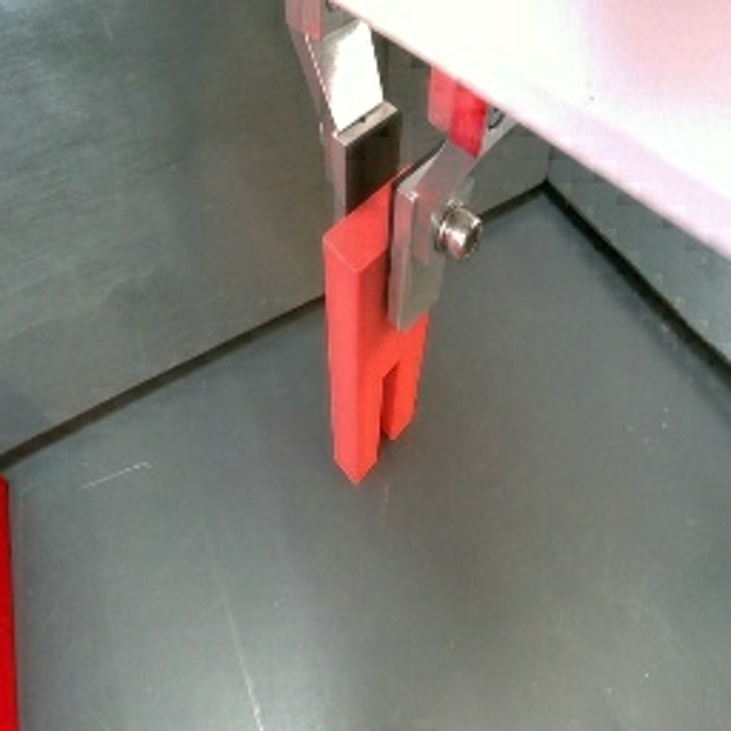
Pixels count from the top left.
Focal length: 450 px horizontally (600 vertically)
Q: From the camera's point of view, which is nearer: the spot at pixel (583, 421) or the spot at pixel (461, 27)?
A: spot at pixel (461, 27)
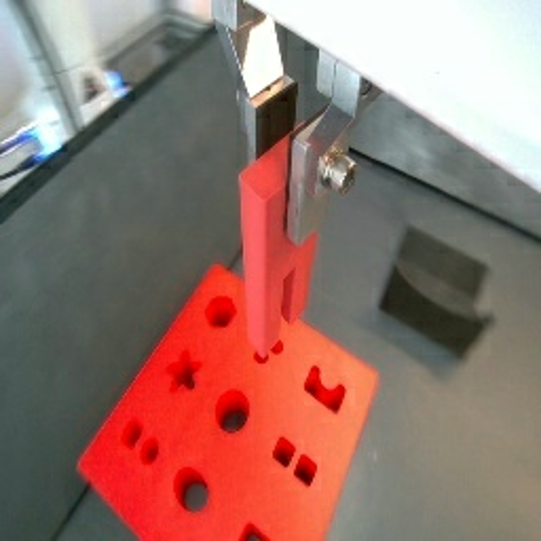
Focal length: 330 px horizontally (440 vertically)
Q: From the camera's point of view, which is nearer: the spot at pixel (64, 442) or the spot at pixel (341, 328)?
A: spot at pixel (64, 442)
